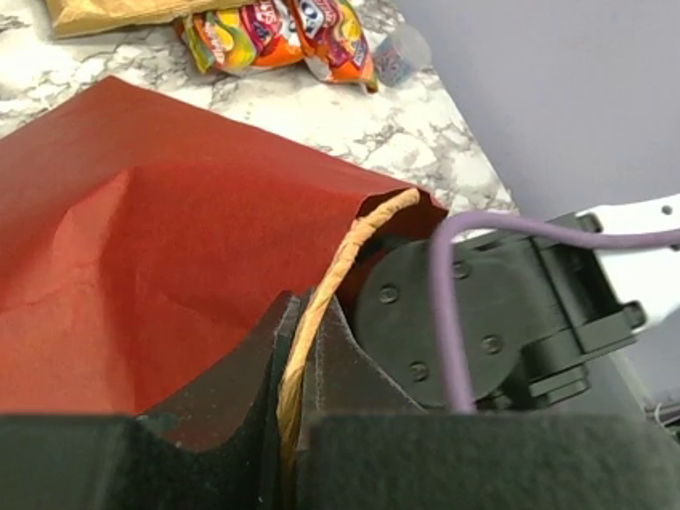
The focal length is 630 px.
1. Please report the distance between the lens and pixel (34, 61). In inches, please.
I'd say 18.5 inches.
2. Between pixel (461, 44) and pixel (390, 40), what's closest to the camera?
Pretty sure it's pixel (390, 40).
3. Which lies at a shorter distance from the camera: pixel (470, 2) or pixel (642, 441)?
Pretty sure it's pixel (642, 441).
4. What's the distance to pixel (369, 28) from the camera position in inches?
That's 32.0 inches.
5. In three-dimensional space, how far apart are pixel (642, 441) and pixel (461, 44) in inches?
My estimate is 36.2 inches.
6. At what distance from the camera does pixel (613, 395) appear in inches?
Pixel (613, 395) sits about 32.4 inches away.
